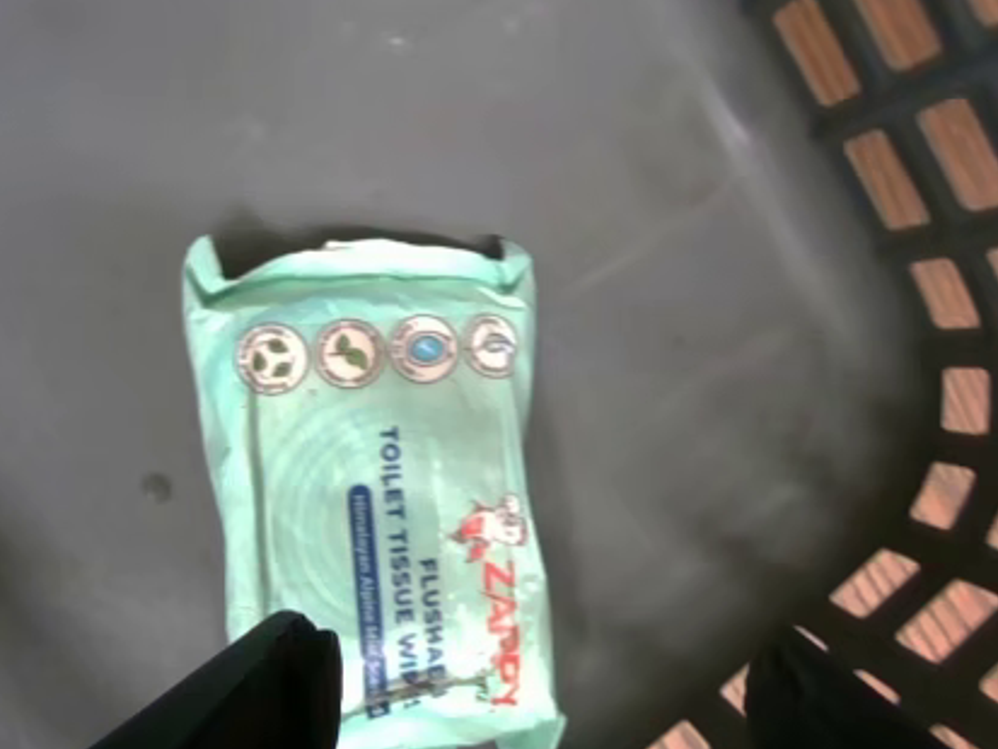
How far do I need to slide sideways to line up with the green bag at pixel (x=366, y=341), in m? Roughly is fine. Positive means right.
-0.03
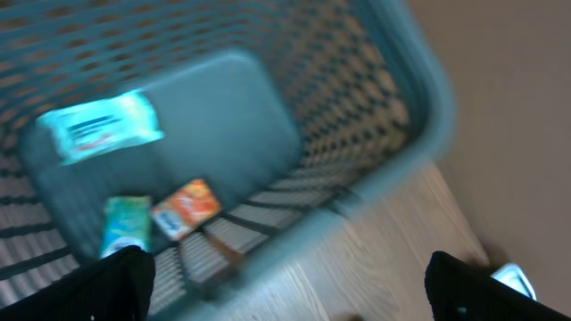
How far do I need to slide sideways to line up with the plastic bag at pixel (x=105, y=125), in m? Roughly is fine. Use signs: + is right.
-0.24
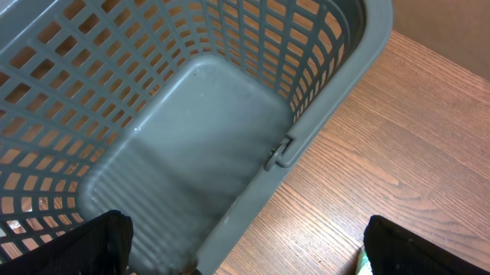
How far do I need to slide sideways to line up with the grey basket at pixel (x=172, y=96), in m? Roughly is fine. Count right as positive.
-0.13
